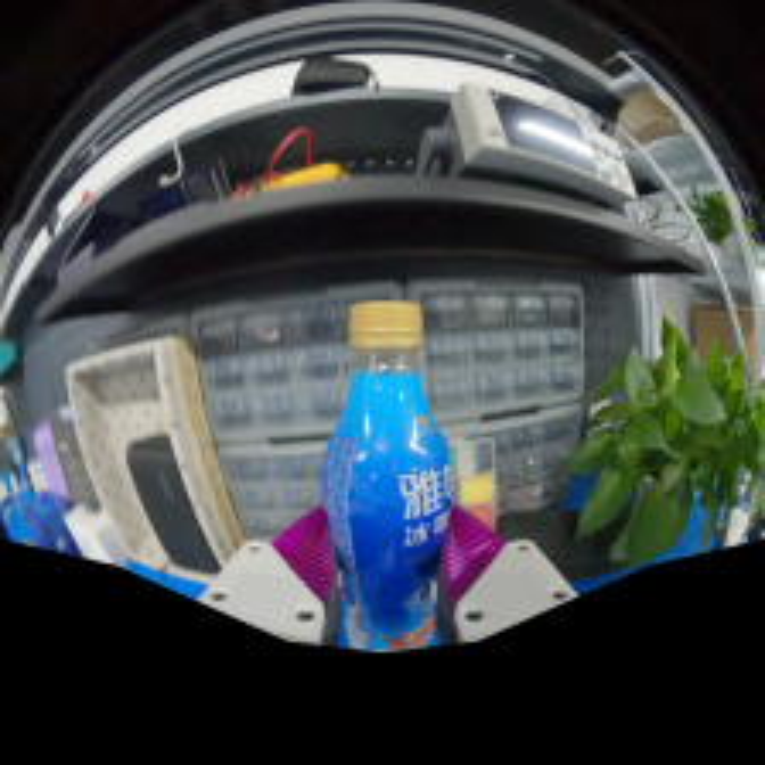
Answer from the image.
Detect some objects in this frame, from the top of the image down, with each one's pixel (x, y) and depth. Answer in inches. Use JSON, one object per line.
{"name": "yellow multimeter", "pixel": [315, 172], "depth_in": 9.2}
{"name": "black shelf", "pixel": [353, 223], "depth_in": 10.7}
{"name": "clear plastic drawer cabinet", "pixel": [490, 346], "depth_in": 14.8}
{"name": "clear plastic drawer cabinet", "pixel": [268, 367], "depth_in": 14.0}
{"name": "clear plastic drawer cabinet", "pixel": [531, 452], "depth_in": 16.2}
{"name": "black rectangular device", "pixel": [151, 462], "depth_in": 10.4}
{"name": "clear plastic drawer cabinet", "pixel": [271, 486], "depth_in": 15.1}

